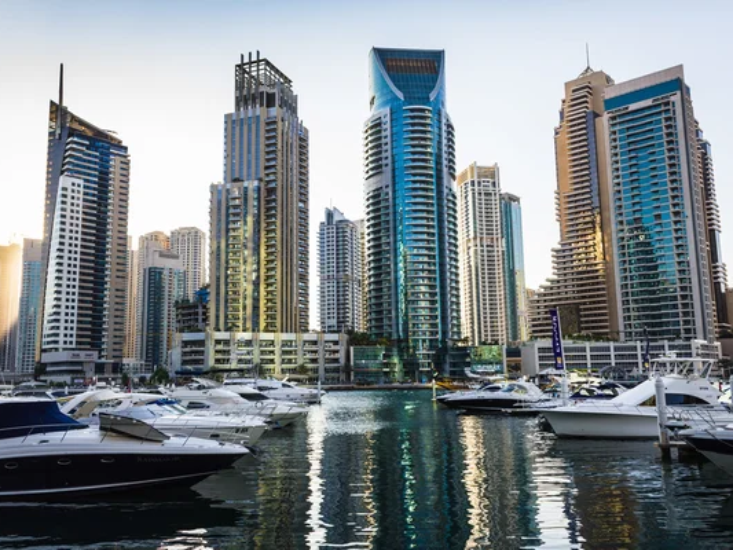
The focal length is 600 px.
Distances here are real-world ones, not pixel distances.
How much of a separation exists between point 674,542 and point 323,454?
1748cm

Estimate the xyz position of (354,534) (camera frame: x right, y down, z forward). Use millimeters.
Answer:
(-292, 6064, 13955)

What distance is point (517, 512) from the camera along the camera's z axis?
1599cm

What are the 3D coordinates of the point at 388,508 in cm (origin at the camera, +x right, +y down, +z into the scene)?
(61, 651, 1666)

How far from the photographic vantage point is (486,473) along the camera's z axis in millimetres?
22258

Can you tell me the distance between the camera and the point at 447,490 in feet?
62.9

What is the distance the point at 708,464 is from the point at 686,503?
7.42 metres

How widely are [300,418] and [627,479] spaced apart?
32.2 meters

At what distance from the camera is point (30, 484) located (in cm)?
1672

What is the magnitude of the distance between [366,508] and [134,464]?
22.7ft

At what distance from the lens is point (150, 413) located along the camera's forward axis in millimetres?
27013

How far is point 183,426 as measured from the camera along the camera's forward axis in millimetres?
26441

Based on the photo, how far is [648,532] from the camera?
13.9 m

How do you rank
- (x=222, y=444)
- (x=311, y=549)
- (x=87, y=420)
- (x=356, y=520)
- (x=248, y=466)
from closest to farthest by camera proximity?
(x=311, y=549) → (x=356, y=520) → (x=222, y=444) → (x=248, y=466) → (x=87, y=420)

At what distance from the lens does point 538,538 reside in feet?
44.1

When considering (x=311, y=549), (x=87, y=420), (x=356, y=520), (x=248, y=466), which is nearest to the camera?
(x=311, y=549)

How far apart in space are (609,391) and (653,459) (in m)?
22.9

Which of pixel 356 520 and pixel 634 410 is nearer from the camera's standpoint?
pixel 356 520

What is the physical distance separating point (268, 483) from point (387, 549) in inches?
352

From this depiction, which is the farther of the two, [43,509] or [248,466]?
[248,466]

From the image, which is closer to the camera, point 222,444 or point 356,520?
point 356,520

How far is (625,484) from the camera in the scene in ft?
64.4

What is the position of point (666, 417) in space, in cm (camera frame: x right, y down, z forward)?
(1312, 625, 2634)
